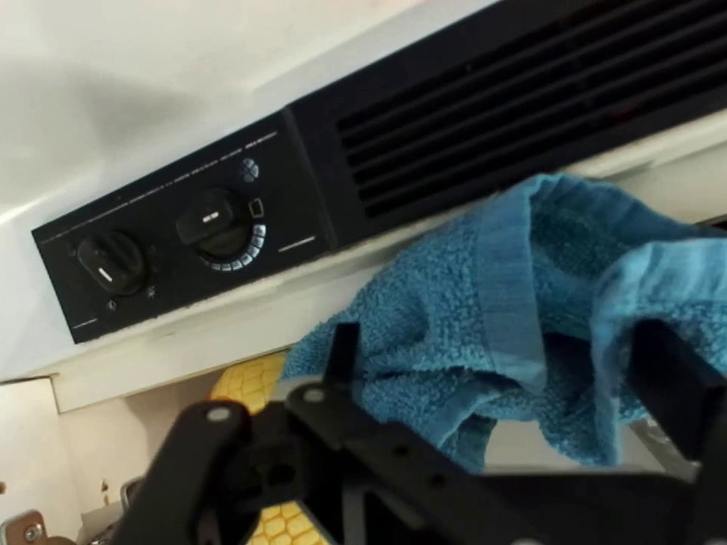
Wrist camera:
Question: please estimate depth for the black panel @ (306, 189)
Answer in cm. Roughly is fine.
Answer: 19 centimetres or so.

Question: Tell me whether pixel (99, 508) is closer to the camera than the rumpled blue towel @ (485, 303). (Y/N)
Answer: N

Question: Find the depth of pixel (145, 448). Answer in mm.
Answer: Around 338 millimetres.

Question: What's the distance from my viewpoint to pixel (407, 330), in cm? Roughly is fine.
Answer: That's 17 centimetres.

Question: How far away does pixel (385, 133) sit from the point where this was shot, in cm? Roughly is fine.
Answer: Pixel (385, 133) sits about 18 centimetres away.

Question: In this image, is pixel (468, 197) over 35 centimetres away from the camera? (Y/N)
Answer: N

